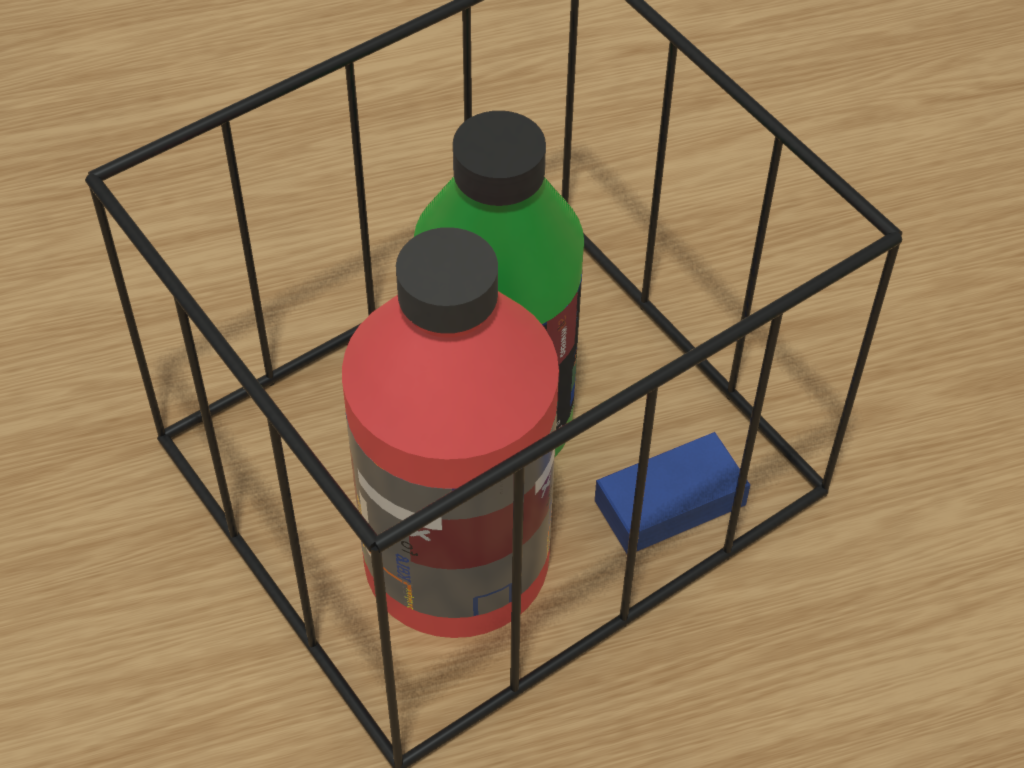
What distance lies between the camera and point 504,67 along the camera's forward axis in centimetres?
79.1

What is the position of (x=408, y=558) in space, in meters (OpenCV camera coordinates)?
(-0.035, 0.059, 0.579)

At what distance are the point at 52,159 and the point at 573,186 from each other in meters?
0.228

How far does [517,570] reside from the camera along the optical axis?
20.96 inches

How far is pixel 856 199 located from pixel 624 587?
0.157 metres

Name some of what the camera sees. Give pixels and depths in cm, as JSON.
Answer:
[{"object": "block", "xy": [672, 491], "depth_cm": 63.7}]

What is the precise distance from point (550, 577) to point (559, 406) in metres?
0.063

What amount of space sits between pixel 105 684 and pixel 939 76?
1.502ft

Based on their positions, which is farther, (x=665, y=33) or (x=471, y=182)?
(x=665, y=33)

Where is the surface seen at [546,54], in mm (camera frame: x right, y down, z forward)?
(16, -152, 796)

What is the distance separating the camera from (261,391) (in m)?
0.496

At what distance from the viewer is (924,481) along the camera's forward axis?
2.163ft

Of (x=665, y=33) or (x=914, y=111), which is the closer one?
(x=665, y=33)

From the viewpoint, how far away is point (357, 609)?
62.4cm

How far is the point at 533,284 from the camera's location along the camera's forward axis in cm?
57.2

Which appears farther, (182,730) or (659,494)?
(659,494)

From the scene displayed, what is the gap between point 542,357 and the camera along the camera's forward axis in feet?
1.764

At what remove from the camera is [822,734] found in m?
0.597
